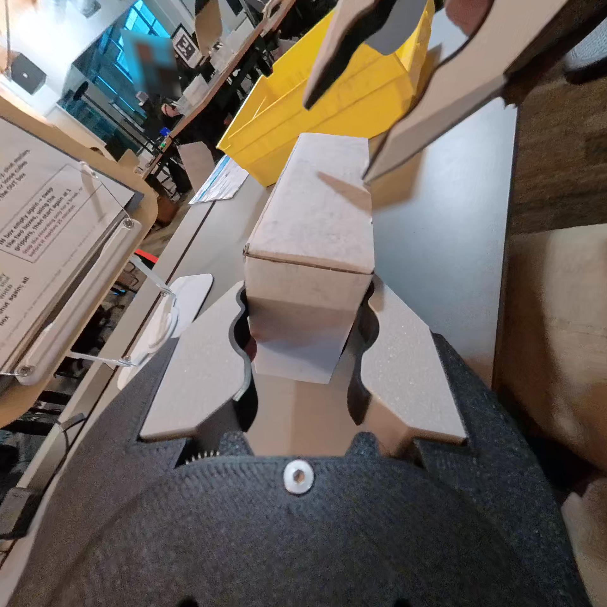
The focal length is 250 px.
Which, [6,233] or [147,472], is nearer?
[147,472]

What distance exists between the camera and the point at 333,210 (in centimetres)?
11.9

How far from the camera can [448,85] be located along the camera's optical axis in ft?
0.348

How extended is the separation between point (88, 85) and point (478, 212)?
7632 millimetres

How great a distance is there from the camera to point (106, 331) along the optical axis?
3.114 m

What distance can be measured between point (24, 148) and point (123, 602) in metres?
0.458

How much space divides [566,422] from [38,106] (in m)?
8.156

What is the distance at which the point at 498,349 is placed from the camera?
153 millimetres

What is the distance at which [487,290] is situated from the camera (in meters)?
0.170

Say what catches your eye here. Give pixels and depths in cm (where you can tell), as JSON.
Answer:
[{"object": "white stand", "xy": [184, 305], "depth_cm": 44.5}, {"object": "grey bench", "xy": [440, 210], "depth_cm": 22.3}, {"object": "closed white box", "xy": [315, 226], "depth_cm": 11.0}, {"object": "instruction board", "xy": [62, 223], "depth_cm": 29.6}, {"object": "yellow bin", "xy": [315, 111]}, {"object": "printed sheet", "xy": [220, 180], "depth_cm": 69.6}]

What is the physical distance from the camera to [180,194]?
15.046 feet

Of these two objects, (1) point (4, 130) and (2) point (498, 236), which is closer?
(2) point (498, 236)

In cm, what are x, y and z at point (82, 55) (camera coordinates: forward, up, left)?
(489.6, 477.4, 425.8)

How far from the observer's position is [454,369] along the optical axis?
3.10 inches

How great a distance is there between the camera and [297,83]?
47.5 cm

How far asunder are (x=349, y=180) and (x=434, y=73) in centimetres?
5.2

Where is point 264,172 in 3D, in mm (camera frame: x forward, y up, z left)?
(445, 229, 68)

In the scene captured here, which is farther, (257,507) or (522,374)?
(522,374)
